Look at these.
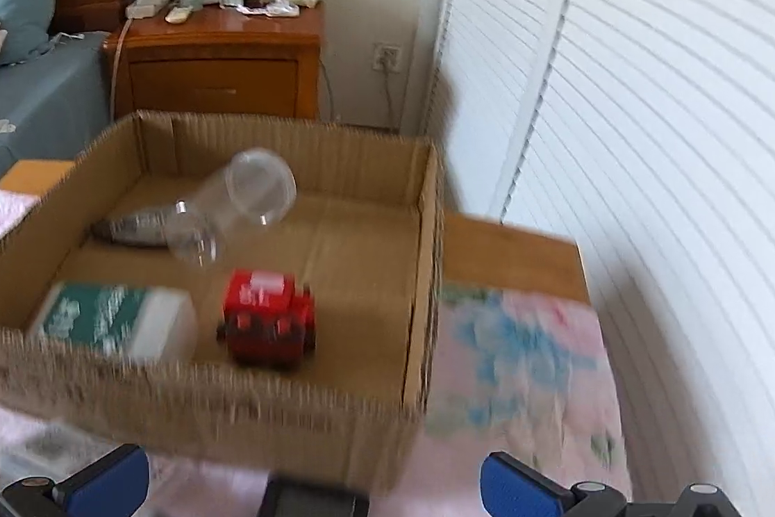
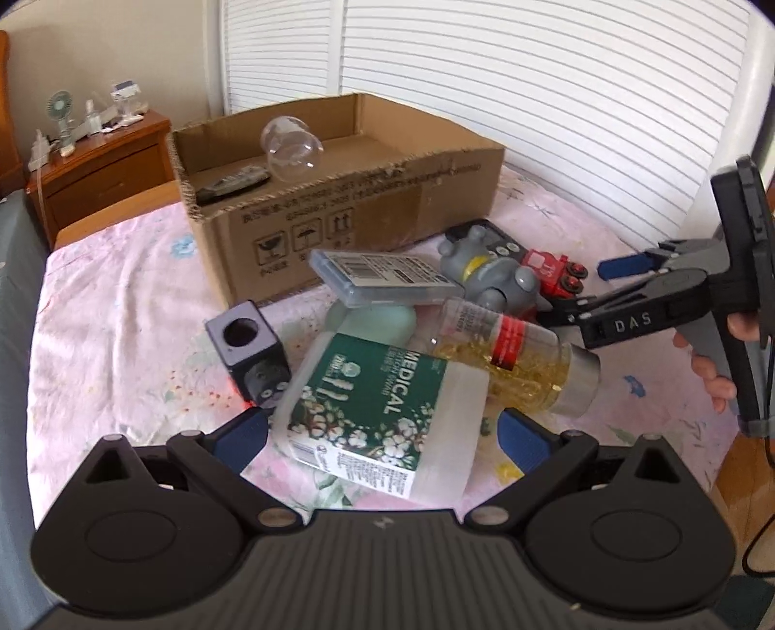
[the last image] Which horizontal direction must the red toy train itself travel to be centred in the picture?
left
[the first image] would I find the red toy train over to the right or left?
left
